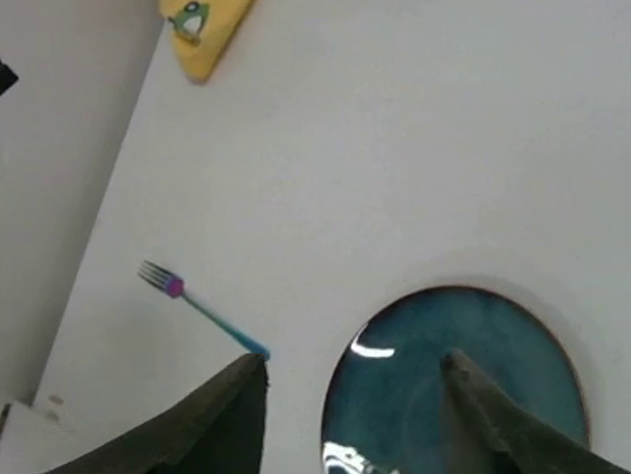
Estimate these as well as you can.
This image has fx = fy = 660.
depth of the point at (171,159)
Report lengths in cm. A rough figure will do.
80 cm
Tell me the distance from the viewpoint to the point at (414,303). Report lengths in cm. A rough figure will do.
51 cm
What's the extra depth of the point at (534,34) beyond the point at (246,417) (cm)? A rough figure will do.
41 cm
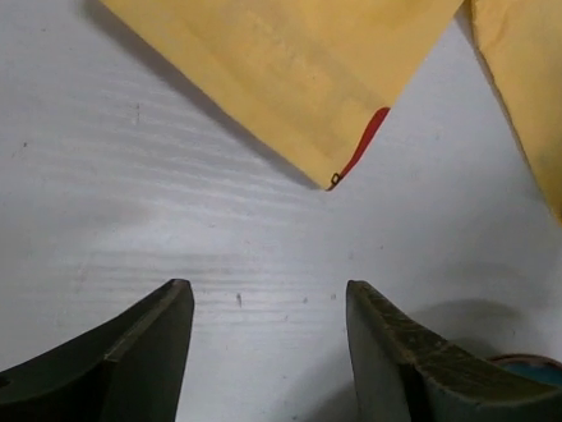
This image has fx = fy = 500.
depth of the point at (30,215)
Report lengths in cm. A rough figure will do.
15 cm
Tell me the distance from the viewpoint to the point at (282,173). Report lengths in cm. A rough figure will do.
18 cm
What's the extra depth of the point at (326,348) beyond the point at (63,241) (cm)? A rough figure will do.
6 cm
